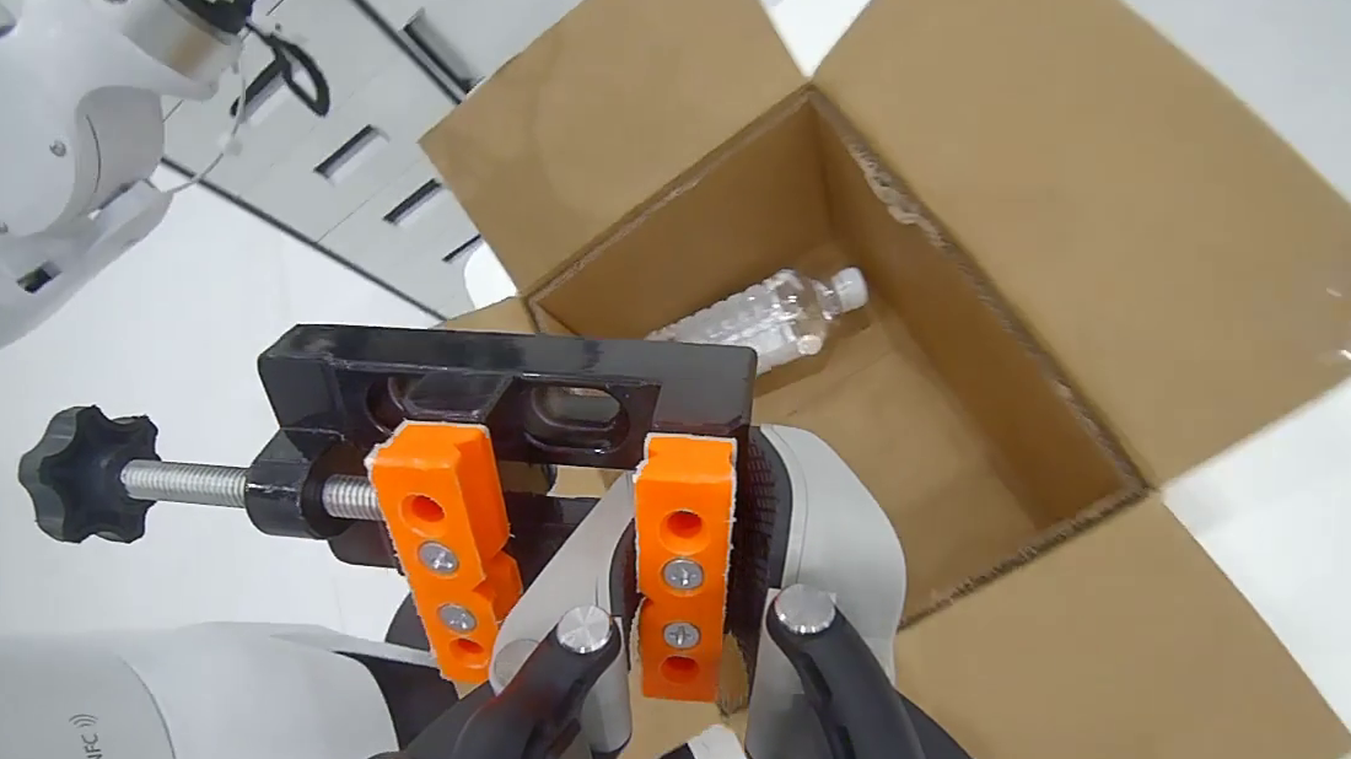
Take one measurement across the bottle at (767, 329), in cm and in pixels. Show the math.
Real span ≈ 6.6 cm
Edge pixels: (747, 288), (784, 364)
Span in pixels = sqrt((784 - 747)^2 + (364 - 288)^2) = 85 px
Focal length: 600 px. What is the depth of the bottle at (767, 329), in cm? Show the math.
Depth = focal length * real span / span in pixels = 600 * 6.6 / 85 = 46.6 cm
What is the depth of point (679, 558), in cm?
10.5
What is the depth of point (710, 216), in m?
0.43
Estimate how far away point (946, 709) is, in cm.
26.4
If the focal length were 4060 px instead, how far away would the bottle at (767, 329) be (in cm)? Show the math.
Depth = focal length * real span / span in pixels = 4060 * 6.6 / 85 = 315.2 cm
